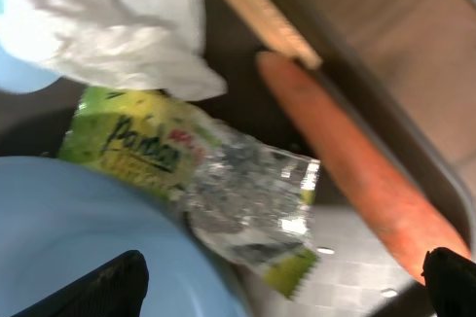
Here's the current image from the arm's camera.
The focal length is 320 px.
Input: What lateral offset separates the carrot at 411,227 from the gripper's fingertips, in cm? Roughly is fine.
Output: The sideways correction needed to align the end effector with the carrot at 411,227 is 5 cm to the right.
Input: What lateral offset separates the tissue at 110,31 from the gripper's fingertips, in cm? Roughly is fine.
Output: The sideways correction needed to align the end effector with the tissue at 110,31 is 8 cm to the left.
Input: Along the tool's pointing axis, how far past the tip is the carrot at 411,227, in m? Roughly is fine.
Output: Along the tool axis, the carrot at 411,227 sits beyond the tool tip by 0.03 m.
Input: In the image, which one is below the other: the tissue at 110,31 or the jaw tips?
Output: The jaw tips appear below the tissue at 110,31 in the image.
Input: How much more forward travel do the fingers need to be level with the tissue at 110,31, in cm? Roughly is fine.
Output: The fingertips would draw even with the tissue at 110,31 after a forward move of 7 cm.
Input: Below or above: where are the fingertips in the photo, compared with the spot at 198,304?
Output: The fingertips appear above the spot at 198,304 in the photo.
